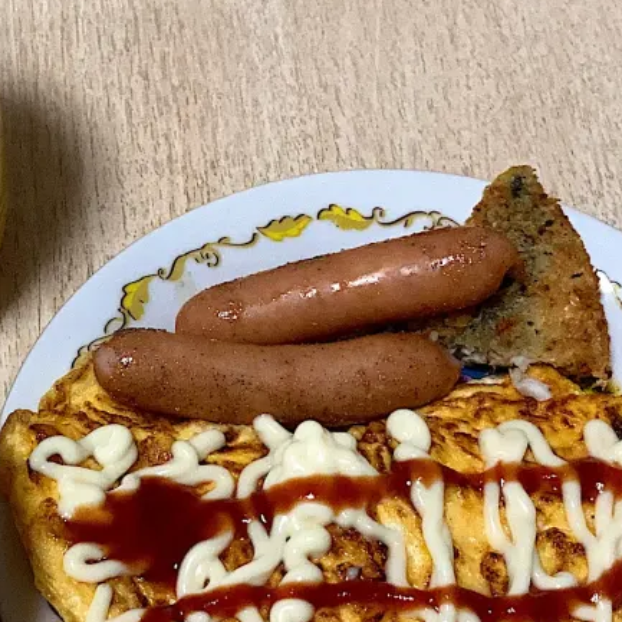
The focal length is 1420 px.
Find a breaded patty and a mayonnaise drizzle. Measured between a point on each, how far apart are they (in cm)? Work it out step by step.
Breaded patty: at (532, 289), depth ≈ 41.1 cm
Mayonnaise drizzle: at (425, 496), depth ≈ 37.7 cm
Difference across the image ≈ 7.0 cm
Depth difference = 41.1 - 37.7 = 3.4 cm
Distance = sqrt(difference across the image^2 + depth difference^2) = sqrt(7.0^2 + 3.4^2) = 7.8 cm
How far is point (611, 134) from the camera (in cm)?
47.4
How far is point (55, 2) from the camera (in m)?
0.516
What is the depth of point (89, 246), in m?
0.453
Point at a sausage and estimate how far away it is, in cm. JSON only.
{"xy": [275, 377], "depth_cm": 39.5}
